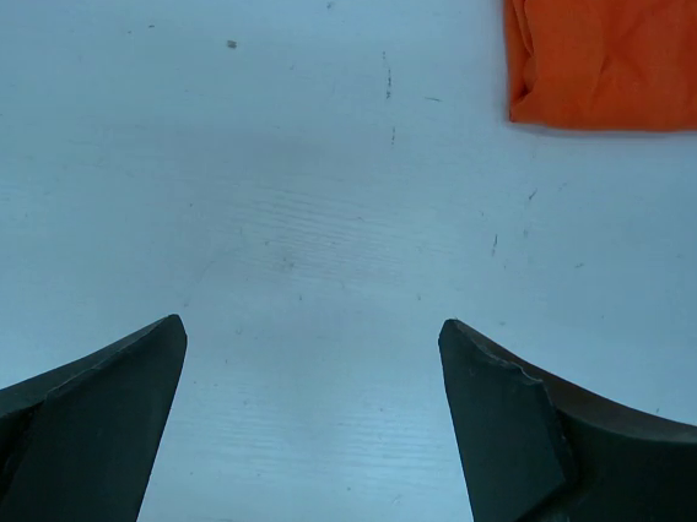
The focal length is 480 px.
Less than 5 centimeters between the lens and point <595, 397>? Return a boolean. False
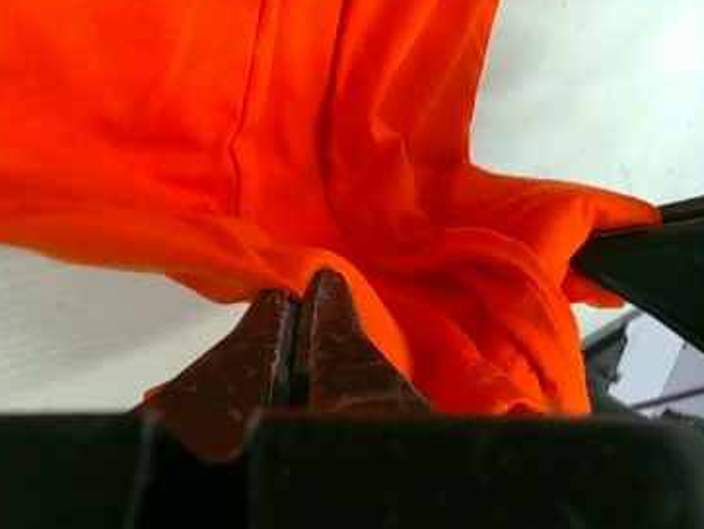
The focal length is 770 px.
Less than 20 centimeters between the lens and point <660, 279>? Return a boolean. False
